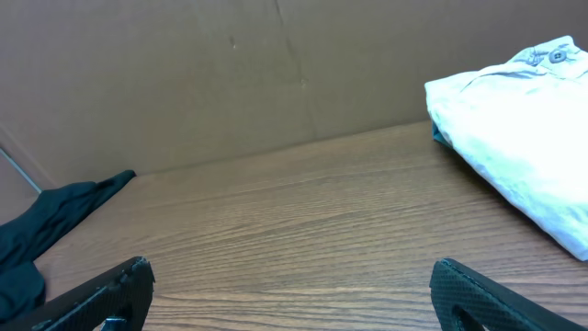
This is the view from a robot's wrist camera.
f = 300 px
remaining end effector advance to the white garment at [509, 108] (mm)? Reply in plain English.
The along-axis distance from the fingertips to the white garment at [509, 108] works out to 268 mm.
Left of the end effector or right of it, where's the white garment at [509, 108]? Reply in plain English.
In this image, the white garment at [509, 108] sits on the gripper's right.
